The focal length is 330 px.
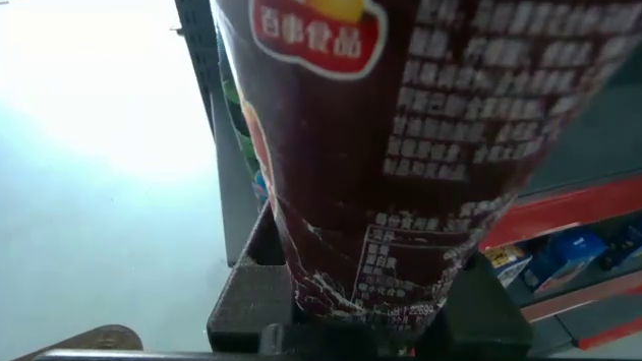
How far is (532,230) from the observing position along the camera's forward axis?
13.18 inches

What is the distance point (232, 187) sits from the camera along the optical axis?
32.4 cm

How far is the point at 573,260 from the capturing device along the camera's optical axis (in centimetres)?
59.2

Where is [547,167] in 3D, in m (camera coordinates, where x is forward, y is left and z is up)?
(0.350, -0.240, 0.014)

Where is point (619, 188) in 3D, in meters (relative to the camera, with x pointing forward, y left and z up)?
(0.344, -0.311, -0.008)

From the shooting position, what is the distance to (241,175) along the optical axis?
338 mm

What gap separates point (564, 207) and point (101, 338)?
44.7 centimetres

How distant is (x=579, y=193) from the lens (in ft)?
1.090

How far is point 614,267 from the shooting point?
72.1cm

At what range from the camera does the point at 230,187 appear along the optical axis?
0.325 meters

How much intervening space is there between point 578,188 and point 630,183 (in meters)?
0.067

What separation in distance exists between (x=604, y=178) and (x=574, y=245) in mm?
347

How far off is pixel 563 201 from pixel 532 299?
0.449m

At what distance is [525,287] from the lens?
2.244 feet

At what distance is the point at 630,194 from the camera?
0.351m

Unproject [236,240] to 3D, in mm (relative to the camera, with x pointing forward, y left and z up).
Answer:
(285, 72, -52)
